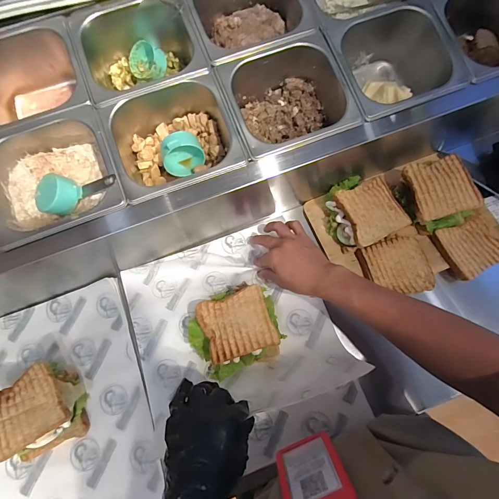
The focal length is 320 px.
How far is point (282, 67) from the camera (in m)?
0.45
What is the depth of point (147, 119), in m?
0.42
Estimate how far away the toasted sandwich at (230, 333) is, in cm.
47.7
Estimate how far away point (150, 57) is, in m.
0.50
